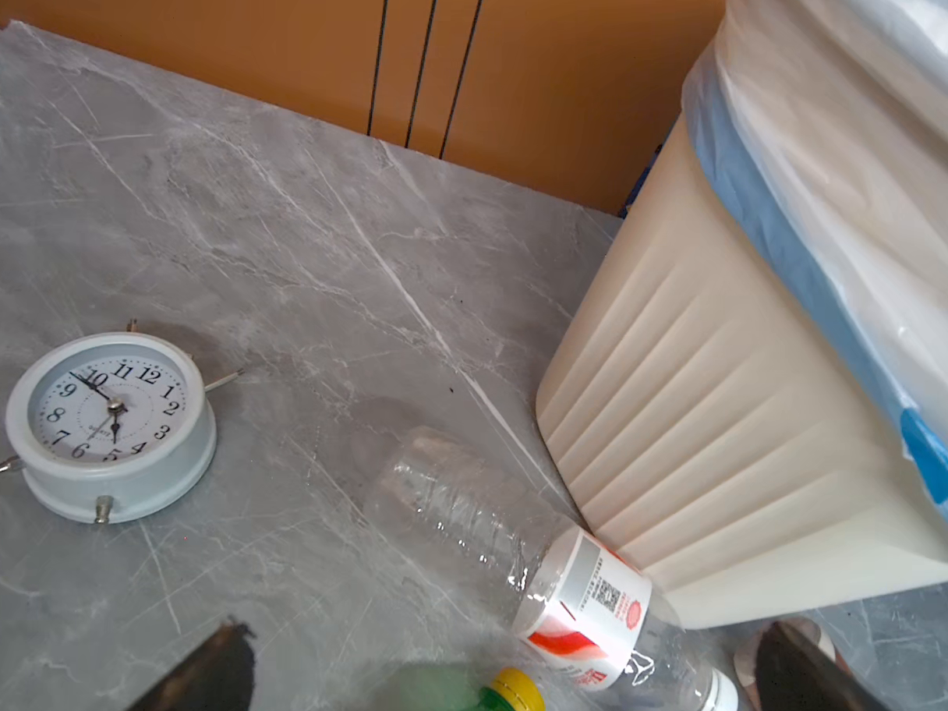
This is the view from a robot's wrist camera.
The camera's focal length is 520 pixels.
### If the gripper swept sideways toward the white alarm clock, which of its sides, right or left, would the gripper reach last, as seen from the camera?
left

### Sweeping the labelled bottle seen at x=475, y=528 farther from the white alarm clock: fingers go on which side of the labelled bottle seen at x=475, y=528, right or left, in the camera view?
left

